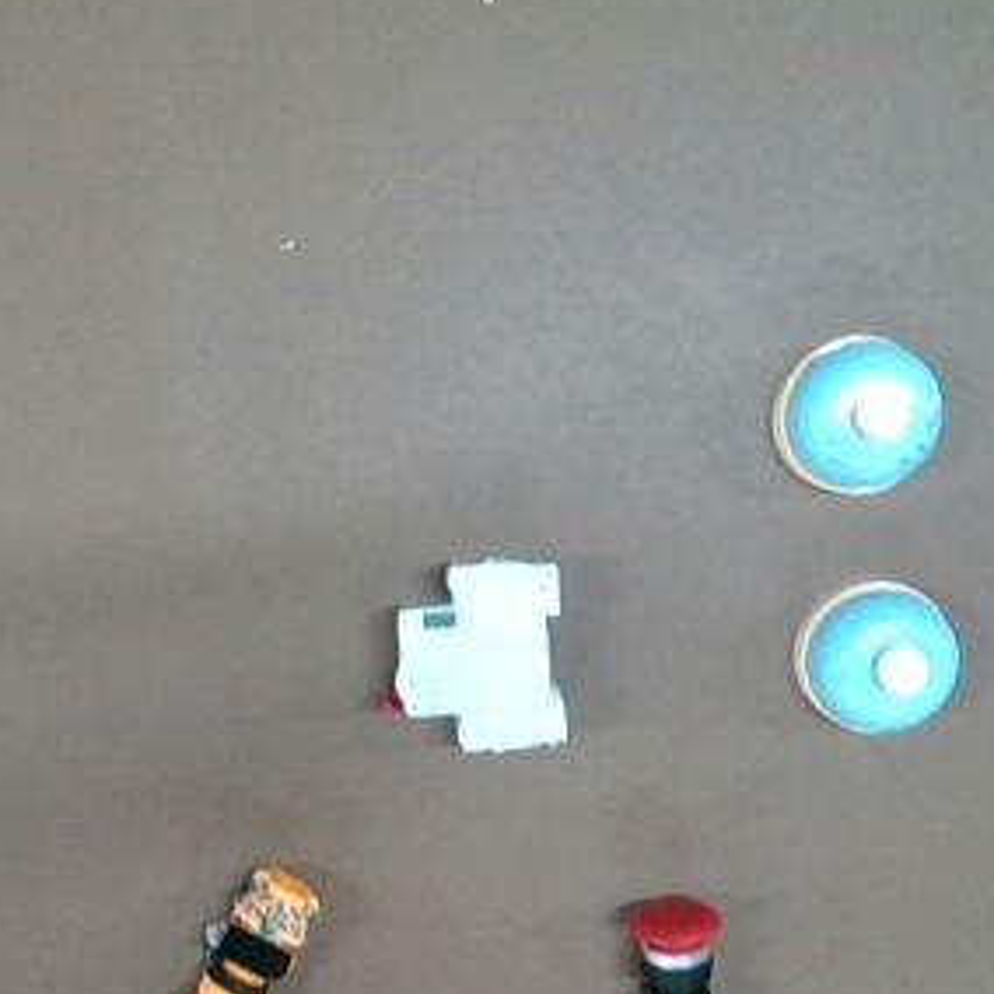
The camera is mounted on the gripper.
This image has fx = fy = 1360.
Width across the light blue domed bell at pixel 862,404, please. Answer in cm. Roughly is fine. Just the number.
6
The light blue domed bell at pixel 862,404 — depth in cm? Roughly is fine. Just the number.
53
